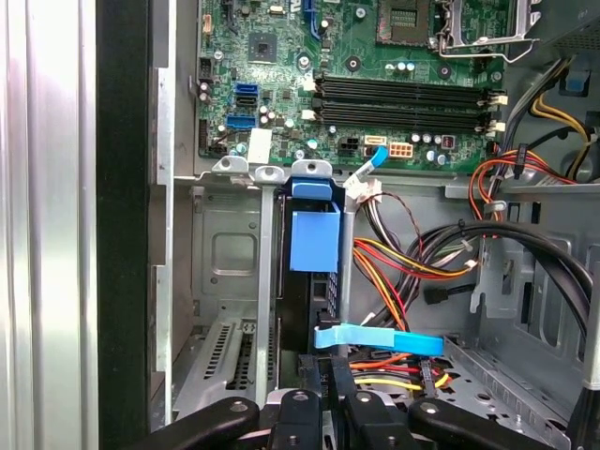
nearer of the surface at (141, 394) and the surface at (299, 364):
the surface at (141, 394)
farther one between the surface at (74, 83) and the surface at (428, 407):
the surface at (74, 83)
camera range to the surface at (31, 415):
320 mm
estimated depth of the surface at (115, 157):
137 mm
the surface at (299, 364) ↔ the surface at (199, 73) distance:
227 mm
